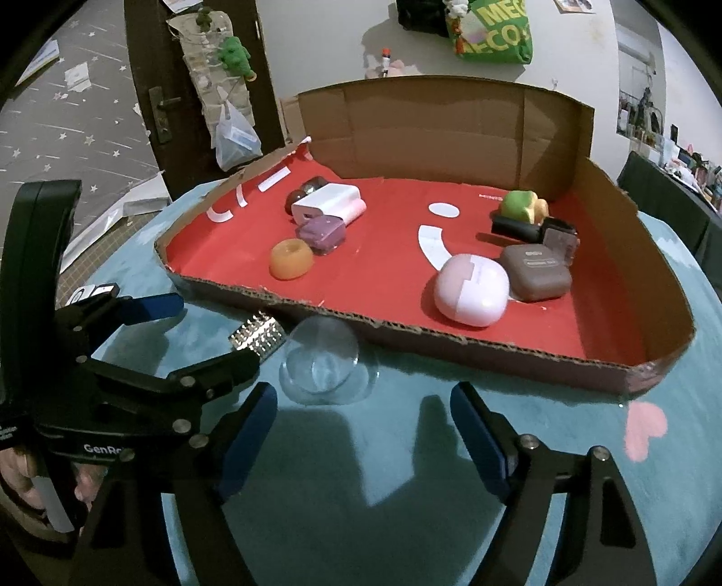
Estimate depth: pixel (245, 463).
Maybe 0.074 m.
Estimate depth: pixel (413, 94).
Maybe 0.238 m.
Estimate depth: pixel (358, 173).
Maybe 0.344 m.
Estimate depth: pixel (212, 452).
Maybe 0.065 m.
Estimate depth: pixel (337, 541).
Maybe 0.091 m.
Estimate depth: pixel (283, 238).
Maybe 0.259 m.
